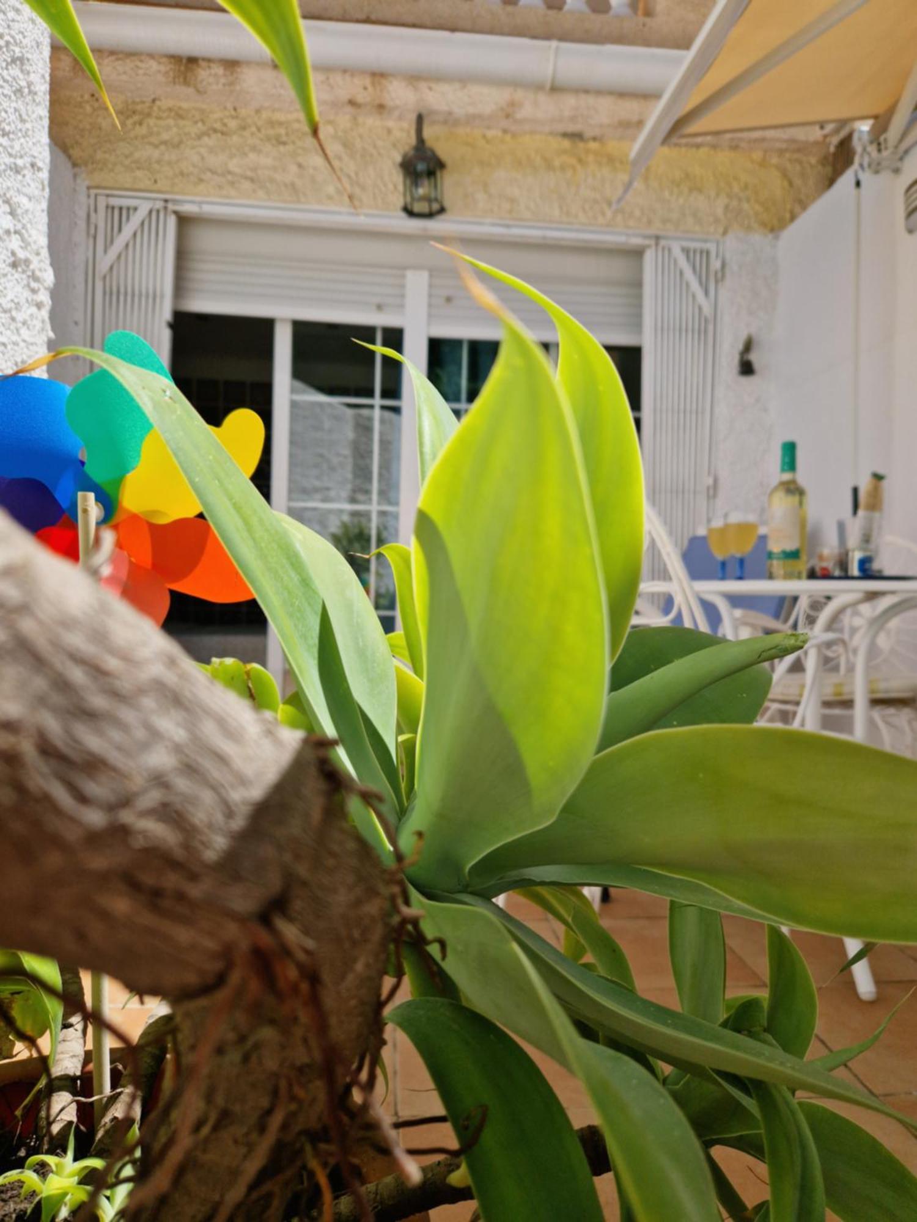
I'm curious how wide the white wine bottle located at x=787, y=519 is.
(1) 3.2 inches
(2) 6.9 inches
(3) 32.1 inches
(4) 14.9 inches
1

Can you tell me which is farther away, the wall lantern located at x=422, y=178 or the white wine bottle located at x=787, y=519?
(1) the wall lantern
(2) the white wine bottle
1

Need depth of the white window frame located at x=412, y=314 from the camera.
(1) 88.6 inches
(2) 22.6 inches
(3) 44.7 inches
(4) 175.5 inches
4

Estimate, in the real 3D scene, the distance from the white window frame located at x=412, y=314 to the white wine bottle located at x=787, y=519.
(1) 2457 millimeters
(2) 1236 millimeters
1

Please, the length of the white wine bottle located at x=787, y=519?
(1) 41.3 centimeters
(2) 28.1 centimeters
2

